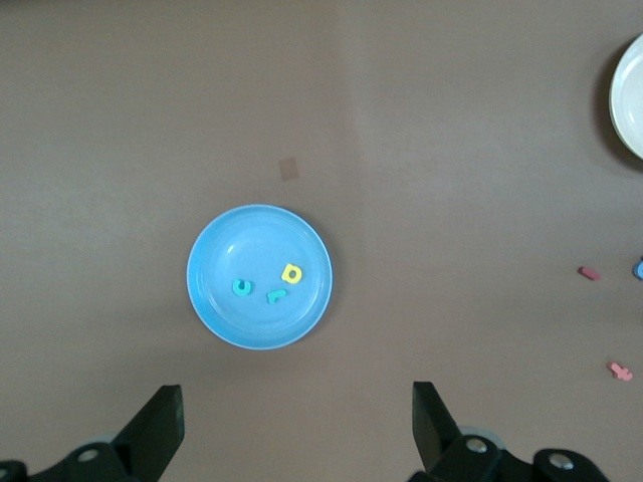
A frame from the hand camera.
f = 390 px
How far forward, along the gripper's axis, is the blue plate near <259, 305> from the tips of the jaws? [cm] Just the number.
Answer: 38.1
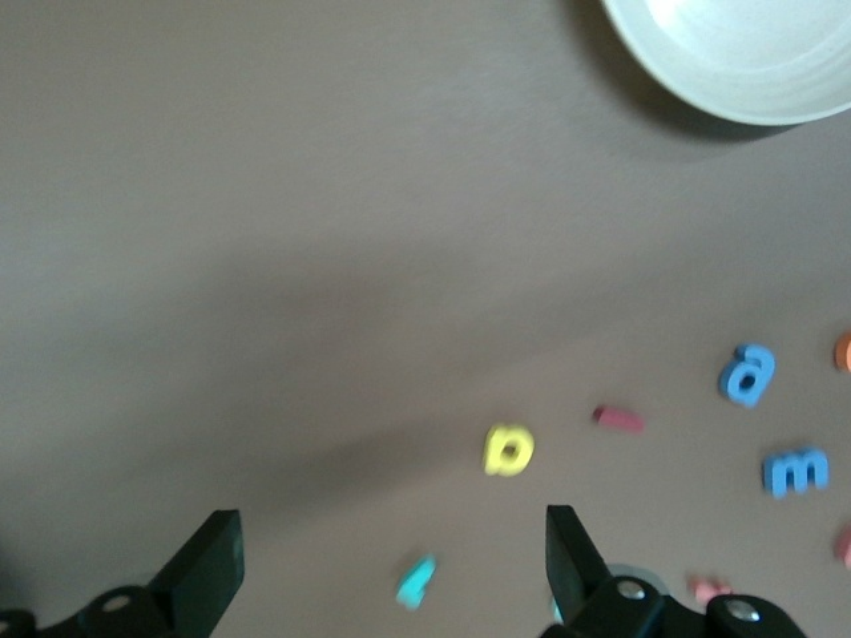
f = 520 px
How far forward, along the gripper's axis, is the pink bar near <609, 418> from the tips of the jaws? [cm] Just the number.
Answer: 13.3
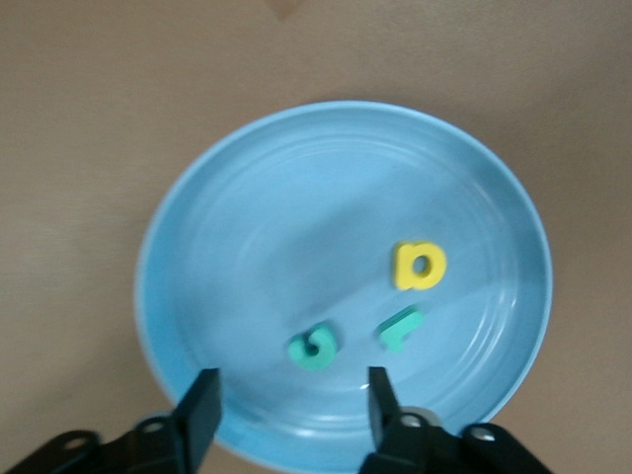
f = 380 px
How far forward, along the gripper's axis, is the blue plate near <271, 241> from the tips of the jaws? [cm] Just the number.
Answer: 3.3
